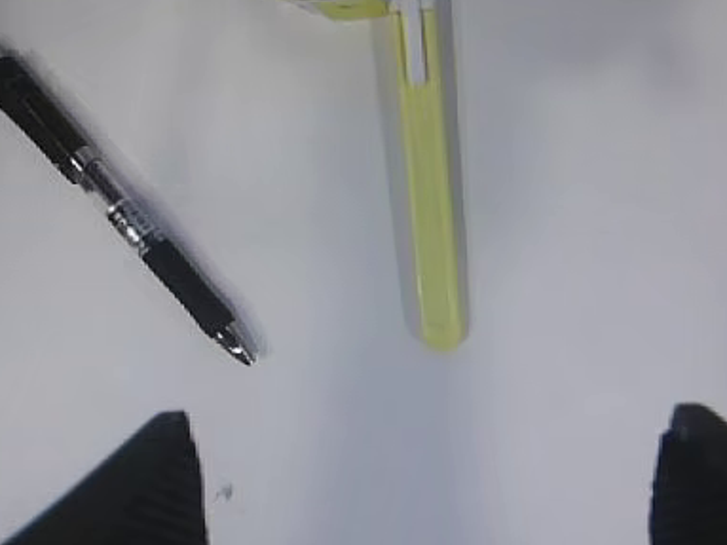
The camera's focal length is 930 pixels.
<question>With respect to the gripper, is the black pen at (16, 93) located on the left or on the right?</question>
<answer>From the hand's current position, the black pen at (16, 93) is to the left.</answer>
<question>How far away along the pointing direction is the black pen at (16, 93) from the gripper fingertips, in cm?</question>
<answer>Depth-wise, along the approach, the black pen at (16, 93) lies in front of the fingers by 22.8 cm.</answer>
